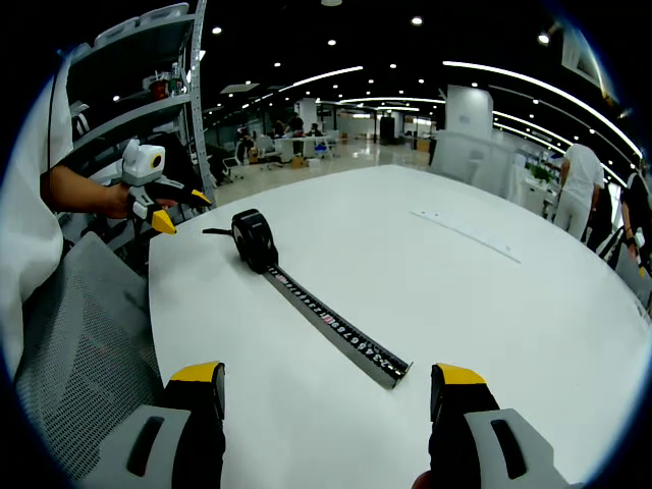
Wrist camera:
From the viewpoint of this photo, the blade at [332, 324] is 228 mm away.
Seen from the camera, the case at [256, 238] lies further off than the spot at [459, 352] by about 114 mm.
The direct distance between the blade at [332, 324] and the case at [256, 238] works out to 167 mm.
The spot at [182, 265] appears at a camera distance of 352 mm.
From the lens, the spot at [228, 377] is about 177 mm away.
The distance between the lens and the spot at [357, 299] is 267 mm.
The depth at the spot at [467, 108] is 3214 mm.
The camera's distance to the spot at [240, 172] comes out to 4230 mm.
